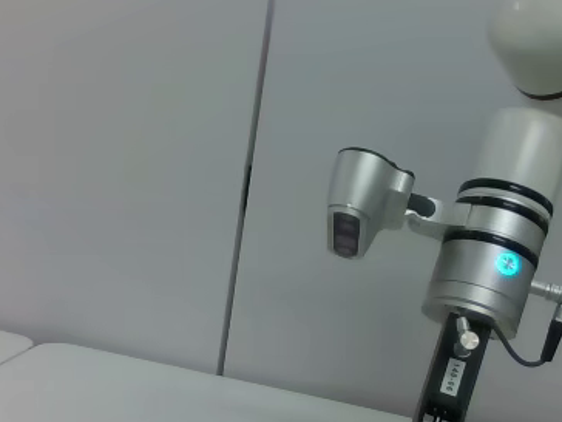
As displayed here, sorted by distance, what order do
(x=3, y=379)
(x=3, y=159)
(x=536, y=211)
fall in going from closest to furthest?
(x=536, y=211), (x=3, y=379), (x=3, y=159)

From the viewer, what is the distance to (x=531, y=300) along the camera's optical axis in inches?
33.14

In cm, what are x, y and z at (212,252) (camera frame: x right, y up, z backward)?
(-6.5, -3.9, -88.8)

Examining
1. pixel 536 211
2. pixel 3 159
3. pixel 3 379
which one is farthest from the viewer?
pixel 3 159

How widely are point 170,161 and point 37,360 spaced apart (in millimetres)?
224

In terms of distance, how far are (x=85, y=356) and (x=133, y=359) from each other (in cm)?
4.6

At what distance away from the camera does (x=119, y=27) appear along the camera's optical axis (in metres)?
0.882

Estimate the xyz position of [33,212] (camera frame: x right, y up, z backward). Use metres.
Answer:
(-0.245, -0.001, -0.920)

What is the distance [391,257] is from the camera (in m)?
0.857

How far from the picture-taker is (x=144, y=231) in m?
0.899

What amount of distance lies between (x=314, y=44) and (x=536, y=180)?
331 millimetres

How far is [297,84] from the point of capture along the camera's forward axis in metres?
0.856

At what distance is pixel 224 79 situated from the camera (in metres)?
0.868

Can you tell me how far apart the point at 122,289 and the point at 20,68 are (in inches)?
9.27

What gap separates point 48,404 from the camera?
2.465ft

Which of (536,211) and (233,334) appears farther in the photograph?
(233,334)

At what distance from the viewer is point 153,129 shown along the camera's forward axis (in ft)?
2.906

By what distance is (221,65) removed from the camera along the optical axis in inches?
34.14

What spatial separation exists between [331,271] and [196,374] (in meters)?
0.161

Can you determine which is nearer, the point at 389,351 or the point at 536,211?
the point at 536,211

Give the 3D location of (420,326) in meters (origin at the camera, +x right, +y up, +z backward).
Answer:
(0.126, -0.105, -0.859)

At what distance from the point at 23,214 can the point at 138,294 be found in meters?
0.141

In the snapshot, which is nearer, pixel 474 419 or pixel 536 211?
pixel 536 211
